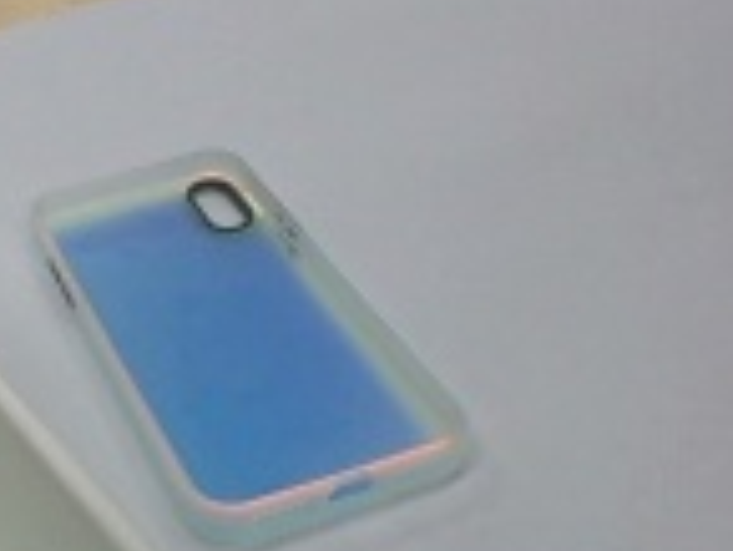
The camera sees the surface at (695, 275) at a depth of 37.3 centimeters.
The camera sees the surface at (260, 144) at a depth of 42.0 centimeters.
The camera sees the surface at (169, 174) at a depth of 39.0 centimeters.
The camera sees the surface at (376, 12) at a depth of 54.6 centimeters.
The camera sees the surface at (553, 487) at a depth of 28.4 centimeters.
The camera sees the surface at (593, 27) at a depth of 55.1 centimeters.
